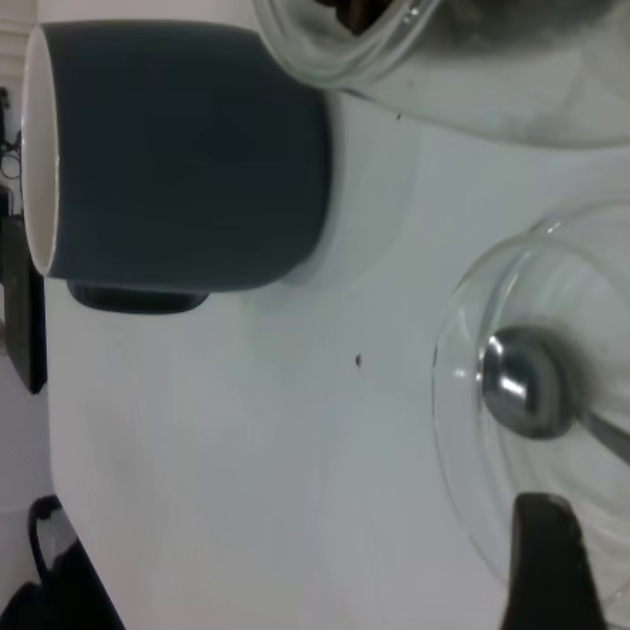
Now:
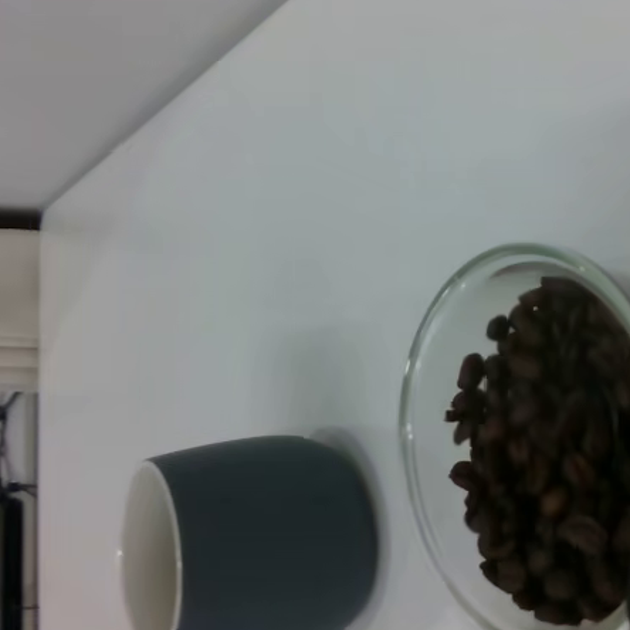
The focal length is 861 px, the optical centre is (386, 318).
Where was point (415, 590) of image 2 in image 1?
[364, 224]
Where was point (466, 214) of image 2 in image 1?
out of view
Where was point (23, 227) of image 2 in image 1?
out of view
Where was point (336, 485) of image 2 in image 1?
[276, 93]
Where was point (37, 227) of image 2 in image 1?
out of view
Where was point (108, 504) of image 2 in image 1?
hidden
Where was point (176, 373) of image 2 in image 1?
hidden
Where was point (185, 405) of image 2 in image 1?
hidden
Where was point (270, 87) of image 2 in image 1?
out of view
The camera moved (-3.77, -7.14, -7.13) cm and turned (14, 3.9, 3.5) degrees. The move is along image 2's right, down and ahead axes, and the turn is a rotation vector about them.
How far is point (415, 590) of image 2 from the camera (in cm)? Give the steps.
Same point in image 1: (364, 224)
Lens distortion: small
With the camera's turn undone = (364, 224) rotated by (-14, -3.9, -3.5) degrees = (305, 439)
Parallax in y = 439 - 590 = -151 px
Pixels from centre = 439 - 318 = 121 px
Depth = (focal length * move down - pixels from centre * move ahead) / parallax = (861 * (-7.14) - 121 * (-7.13)) / (-151) = (-6147.54 - (-862.73)) / (-151) = -5284.81 / (-151) = 35.0 cm
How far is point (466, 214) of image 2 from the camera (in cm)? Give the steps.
Same point in image 1: out of view, so can't triangulate
Depth: about 33.0 cm
